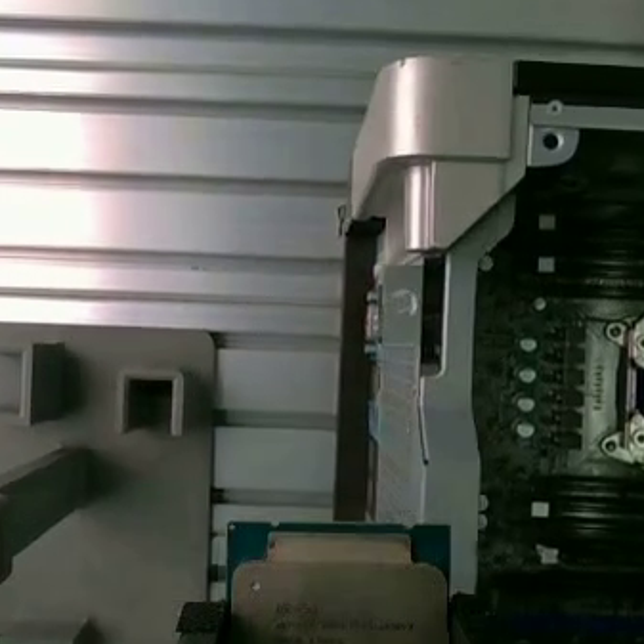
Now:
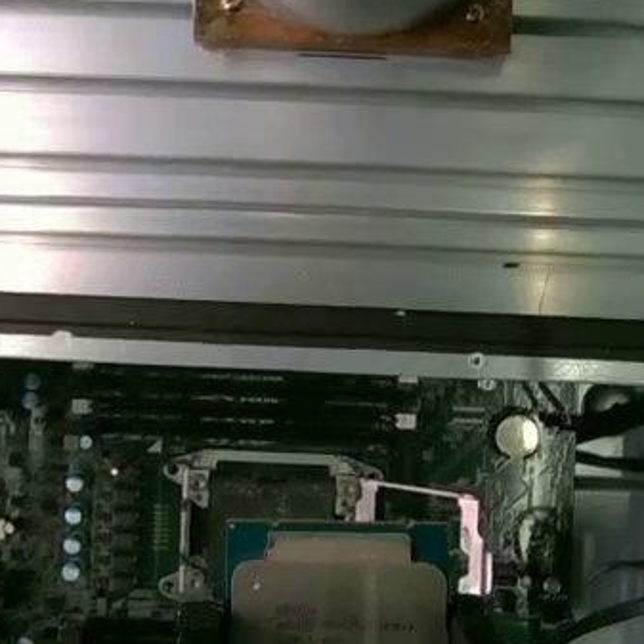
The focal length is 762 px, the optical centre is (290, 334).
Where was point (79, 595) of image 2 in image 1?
[522, 455]
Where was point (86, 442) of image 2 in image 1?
[540, 303]
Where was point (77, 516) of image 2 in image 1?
[531, 375]
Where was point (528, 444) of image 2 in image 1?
out of view
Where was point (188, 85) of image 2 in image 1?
out of view
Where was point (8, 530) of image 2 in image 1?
hidden
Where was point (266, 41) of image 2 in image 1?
out of view
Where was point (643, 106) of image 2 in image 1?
out of view
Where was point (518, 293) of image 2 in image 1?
out of view
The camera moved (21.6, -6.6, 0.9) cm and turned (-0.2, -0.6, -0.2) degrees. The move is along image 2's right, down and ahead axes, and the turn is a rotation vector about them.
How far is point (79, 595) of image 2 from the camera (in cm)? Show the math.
Same point in image 1: (522, 455)
Lens distortion: small
With the camera's turn undone = (522, 455) rotated by (0.2, 0.6, 0.2) degrees = (530, 453)
Shift in x = 530 − 79 = 451 px
Pixels from centre = 530 − 290 = 240 px
Depth = (focal length × move right − pixels from centre × move ahead) / shift = (762 × 21.6 − 240 × 0.9) / 451 = (16459.2 − 216) / 451 = 16243.2 / 451 = 36.0 cm
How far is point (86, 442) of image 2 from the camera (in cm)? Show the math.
Same point in image 1: (540, 303)
Lens distortion: small
With the camera's turn undone = (540, 303) rotated by (0.2, 0.6, 0.2) degrees = (549, 301)
Shift in x = 549 − 86 = 463 px
Pixels from centre = 549 − 290 = 259 px
Depth = (focal length × move right − pixels from centre × move ahead) / shift = (762 × 21.6 − 259 × 0.9) / 463 = (16459.2 − 233.1) / 463 = 16226.1 / 463 = 35.0 cm
